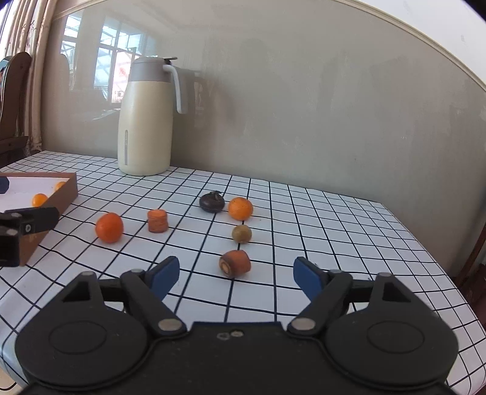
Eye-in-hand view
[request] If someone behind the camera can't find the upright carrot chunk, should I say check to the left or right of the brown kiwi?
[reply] left
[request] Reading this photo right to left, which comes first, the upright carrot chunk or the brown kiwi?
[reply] the brown kiwi
